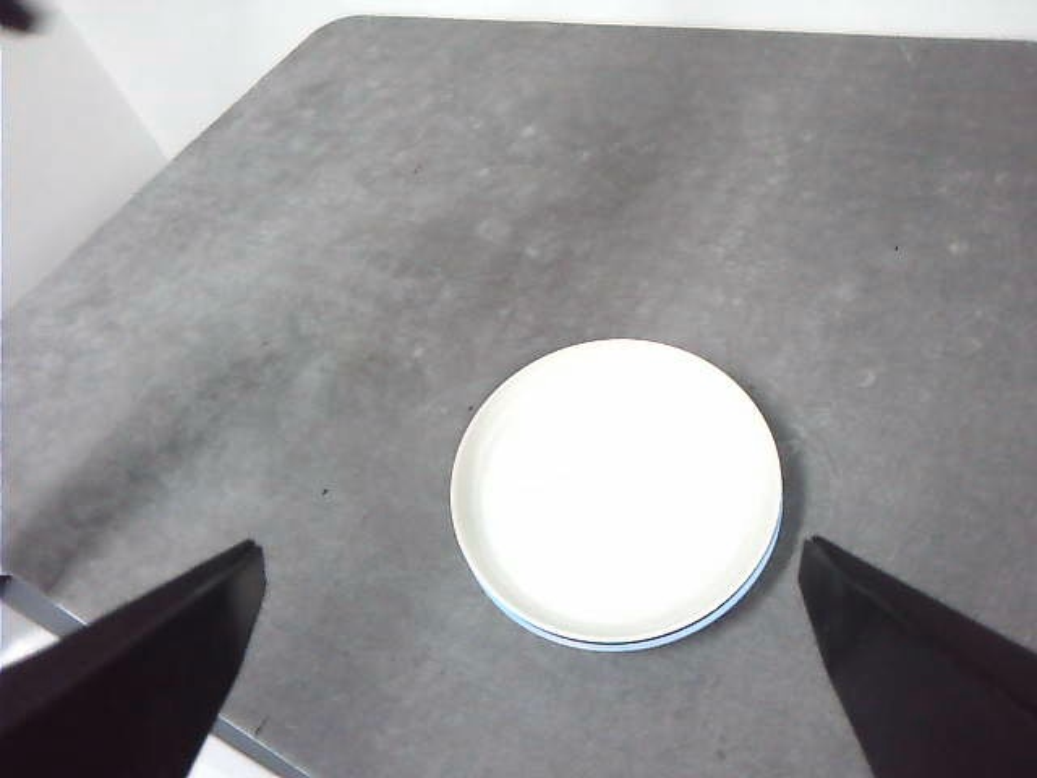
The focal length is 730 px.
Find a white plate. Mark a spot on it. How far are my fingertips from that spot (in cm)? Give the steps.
Where the fingertips would meet: at (537, 561), depth ≈ 12.3 cm
White plate: at (618, 478), depth ≈ 48.1 cm
Forward = object depth − fingertip depth = 48.1 − 12.3 = 35.8 cm
Right of the fingertips ≈ 5.6 cm
Down from the fingertips ≈ 3.1 cm
Distance = √(forward² + right² + down²) = √(35.8² + 5.6² + 3.1²) = 36.4 cm
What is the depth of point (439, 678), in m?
0.43
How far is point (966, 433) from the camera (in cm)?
45.1
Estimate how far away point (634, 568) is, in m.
0.45
